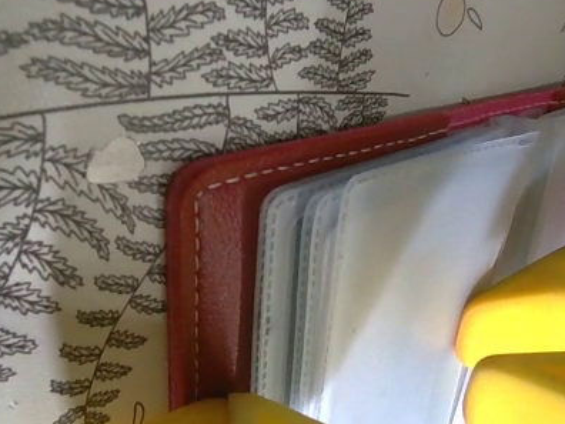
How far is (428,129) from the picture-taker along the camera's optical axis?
0.105 meters

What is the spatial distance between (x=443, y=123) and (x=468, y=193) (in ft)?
0.046

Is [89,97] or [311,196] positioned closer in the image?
[89,97]

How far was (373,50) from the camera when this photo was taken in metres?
0.091

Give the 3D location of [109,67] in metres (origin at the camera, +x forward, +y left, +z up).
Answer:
(0.061, 0.020, 0.016)

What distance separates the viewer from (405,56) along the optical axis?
9.8cm

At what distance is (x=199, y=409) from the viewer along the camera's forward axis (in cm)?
8.2

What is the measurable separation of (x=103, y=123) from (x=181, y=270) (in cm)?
2.3

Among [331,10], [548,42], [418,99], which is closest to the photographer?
[331,10]

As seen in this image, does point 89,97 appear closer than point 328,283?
Yes

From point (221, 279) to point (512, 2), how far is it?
8.3 centimetres

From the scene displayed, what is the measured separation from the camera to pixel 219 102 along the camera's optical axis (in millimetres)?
73

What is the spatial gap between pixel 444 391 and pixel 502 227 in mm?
42

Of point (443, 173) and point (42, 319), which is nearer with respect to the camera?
point (42, 319)

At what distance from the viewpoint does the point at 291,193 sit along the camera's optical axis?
0.080 metres

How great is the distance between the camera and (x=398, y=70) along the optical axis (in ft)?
0.321

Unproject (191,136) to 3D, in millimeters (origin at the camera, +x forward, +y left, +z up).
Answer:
(72, 12, 10)

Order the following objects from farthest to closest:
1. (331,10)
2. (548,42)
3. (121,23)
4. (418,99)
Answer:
(548,42) → (418,99) → (331,10) → (121,23)

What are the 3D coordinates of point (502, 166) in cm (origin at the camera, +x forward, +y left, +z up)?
(11.4, -4.3, 0.9)

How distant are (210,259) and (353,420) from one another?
0.173 ft

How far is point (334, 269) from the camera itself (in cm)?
8.8

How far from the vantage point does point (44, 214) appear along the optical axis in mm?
61
